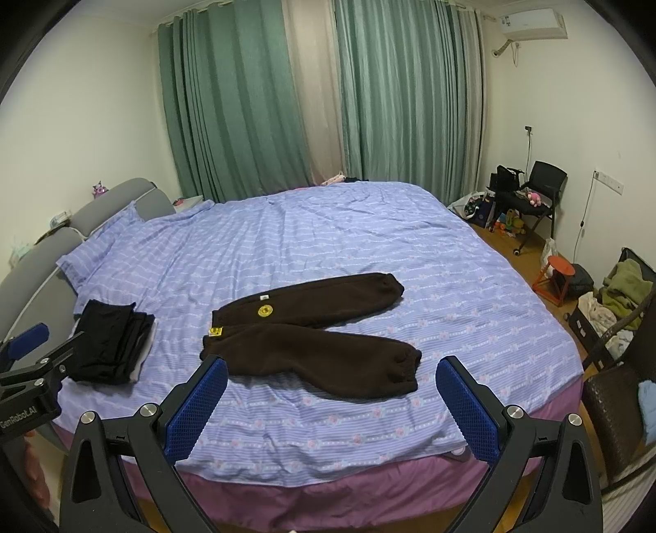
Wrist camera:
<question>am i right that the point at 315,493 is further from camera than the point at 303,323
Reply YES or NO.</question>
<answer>NO</answer>
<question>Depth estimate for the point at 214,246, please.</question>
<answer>about 105.3 centimetres</answer>
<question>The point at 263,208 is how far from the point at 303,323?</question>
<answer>about 98.8 centimetres</answer>
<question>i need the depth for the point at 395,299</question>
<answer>about 66.9 centimetres</answer>
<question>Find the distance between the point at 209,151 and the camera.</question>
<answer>about 204.9 centimetres</answer>
